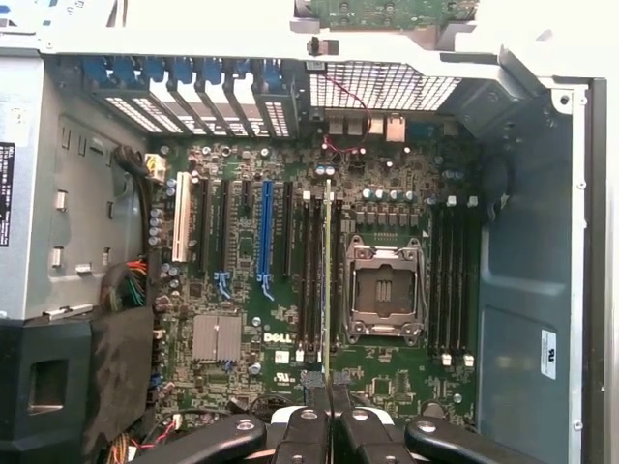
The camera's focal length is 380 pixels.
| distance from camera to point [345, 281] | 36 cm |
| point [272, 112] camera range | 30 cm |
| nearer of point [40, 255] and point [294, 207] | Point [40, 255] |
